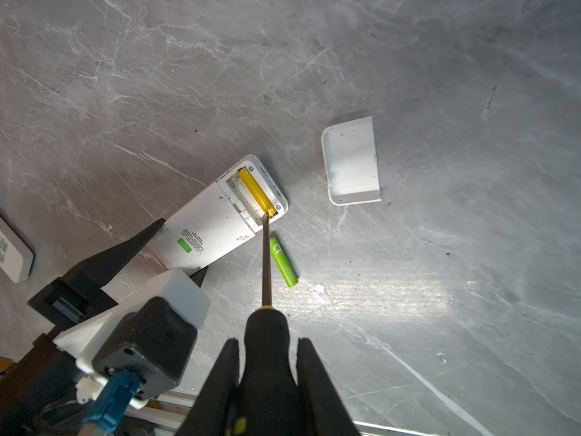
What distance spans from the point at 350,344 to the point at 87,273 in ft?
0.69

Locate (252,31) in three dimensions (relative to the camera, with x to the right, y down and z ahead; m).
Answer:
(-0.031, -0.140, 0.190)

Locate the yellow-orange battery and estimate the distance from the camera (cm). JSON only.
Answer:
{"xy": [254, 186], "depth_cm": 19.4}

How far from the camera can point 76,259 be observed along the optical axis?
11.85 inches

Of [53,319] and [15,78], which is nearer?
[53,319]

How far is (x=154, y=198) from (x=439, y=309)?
274 mm

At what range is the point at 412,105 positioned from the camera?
174 mm

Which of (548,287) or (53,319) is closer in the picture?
(53,319)

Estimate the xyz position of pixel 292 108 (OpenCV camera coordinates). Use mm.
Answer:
(1, -82, 194)

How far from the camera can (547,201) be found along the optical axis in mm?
168

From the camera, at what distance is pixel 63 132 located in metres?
0.27

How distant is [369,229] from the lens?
19.8 cm

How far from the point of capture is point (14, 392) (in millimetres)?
129

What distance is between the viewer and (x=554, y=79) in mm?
155

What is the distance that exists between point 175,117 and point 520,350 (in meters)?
0.32

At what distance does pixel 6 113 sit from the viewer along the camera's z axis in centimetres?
28.5

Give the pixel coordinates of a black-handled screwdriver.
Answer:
(264, 264)

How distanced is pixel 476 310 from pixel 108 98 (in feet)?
1.23

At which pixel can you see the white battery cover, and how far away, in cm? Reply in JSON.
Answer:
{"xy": [351, 162], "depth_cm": 18.9}

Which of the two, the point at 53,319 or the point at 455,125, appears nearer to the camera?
the point at 53,319
